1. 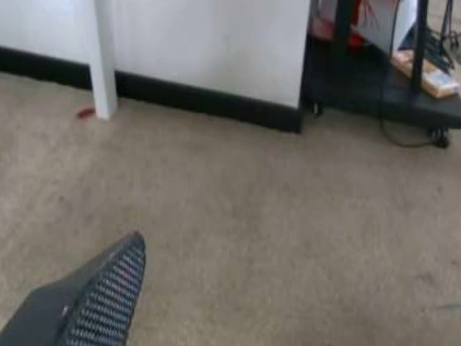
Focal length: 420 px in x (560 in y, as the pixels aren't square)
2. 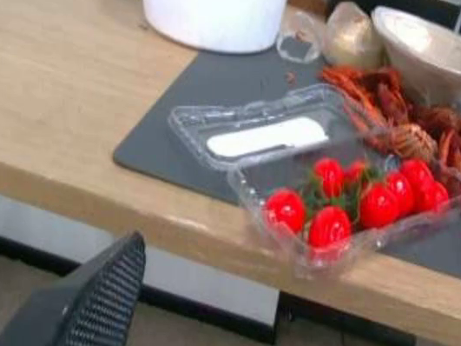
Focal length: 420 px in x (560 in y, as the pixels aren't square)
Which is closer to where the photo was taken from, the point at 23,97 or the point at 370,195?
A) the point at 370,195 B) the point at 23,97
A) the point at 370,195
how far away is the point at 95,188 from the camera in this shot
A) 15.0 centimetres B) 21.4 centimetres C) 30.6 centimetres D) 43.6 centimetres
C) 30.6 centimetres
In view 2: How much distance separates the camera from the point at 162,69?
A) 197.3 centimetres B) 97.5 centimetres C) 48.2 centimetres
C) 48.2 centimetres
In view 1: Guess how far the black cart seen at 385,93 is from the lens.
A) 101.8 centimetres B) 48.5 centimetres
A) 101.8 centimetres
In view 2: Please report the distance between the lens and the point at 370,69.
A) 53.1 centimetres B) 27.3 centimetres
A) 53.1 centimetres
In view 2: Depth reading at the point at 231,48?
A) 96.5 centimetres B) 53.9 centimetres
B) 53.9 centimetres
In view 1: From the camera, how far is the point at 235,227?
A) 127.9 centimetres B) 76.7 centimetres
B) 76.7 centimetres
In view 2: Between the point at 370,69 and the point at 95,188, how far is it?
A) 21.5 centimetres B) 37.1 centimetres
B) 37.1 centimetres
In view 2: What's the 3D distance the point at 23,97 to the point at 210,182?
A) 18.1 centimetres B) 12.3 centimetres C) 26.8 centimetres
A) 18.1 centimetres
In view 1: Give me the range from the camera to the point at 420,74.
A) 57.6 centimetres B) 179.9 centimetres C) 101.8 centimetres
C) 101.8 centimetres
